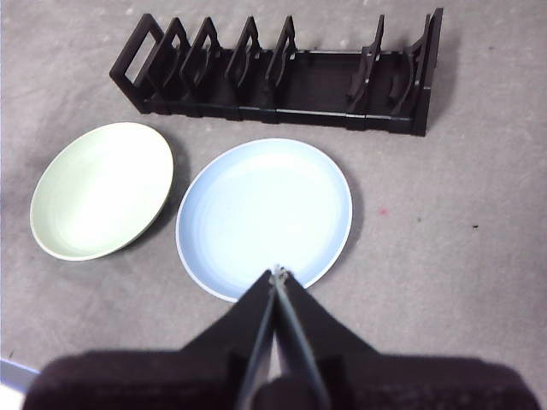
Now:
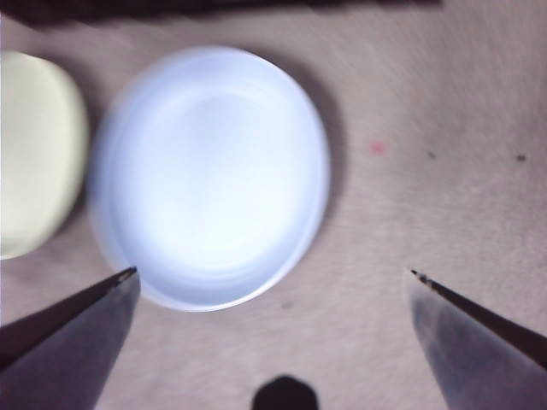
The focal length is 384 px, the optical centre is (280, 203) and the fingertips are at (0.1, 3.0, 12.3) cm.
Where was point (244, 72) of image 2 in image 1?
[299, 154]
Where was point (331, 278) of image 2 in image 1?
[346, 295]
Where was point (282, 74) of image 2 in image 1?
[325, 157]
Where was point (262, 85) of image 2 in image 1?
[310, 164]
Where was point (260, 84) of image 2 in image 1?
[308, 163]
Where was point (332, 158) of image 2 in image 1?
[353, 215]
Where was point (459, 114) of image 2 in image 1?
[436, 197]
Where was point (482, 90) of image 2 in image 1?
[450, 185]
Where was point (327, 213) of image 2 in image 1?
[347, 250]
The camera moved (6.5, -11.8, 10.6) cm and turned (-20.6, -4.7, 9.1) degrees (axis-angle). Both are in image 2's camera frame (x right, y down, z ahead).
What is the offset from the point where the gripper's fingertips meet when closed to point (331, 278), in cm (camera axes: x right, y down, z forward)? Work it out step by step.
Match in image 1: (346, 295)
Lens distortion: small
With the camera's turn undone = (346, 295) rotated by (20.6, 4.7, -9.1) degrees = (381, 142)
Parallax in y = 142 − 278 = -136 px
Pixels from centre = 142 − 203 = -61 px
Depth = (focal length × move down − pixels from centre × move ahead) / parallax = (384 × (-11.8) − (-61) × 10.6) / (-136) = (-4531.2 − (-646.6)) / (-136) = -3884.6 / (-136) = 28.6 cm
Right of the camera = (x − centre x) × depth / focal length = (331 − 280) × 28.6 / 384 = 3.8 cm
Down from the camera = (y − centre y) × depth / focal length = (278 − 203) × 28.6 / 384 = 5.6 cm
Offset = (right, down, depth) − fingertips = (3.8, 5.6, 28.6) − (0.1, 3.0, 12.3) = (3.7, 2.6, 16.3) cm
Between the fingers? no
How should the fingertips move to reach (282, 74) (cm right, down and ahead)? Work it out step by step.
Match in image 1: (325, 157)
Lens distortion: small
With the camera's turn undone = (325, 157) rotated by (20.6, 4.7, -9.1) degrees = (344, -8)
Parallax in y = -8 − 74 = -82 px
Pixels from centre = -8 − 203 = -211 px
Depth = (focal length × move down − pixels from centre × move ahead) / parallax = (384 × (-11.8) − (-211) × 10.6) / (-82) = (-4531.2 − (-2236.6)) / (-82) = -2294.6 / (-82) = 28.0 cm
Right of the camera = (x − centre x) × depth / focal length = (282 − 280) × 28.0 / 384 = 0.1 cm
Down from the camera = (y − centre y) × depth / focal length = (74 − 203) × 28.0 / 384 = -9.4 cm
Offset = (right, down, depth) − fingertips = (0.1, -9.4, 28.0) − (0.1, 3.0, 12.3) = (0.0, -12.4, 15.7) cm
Between the fingers? no
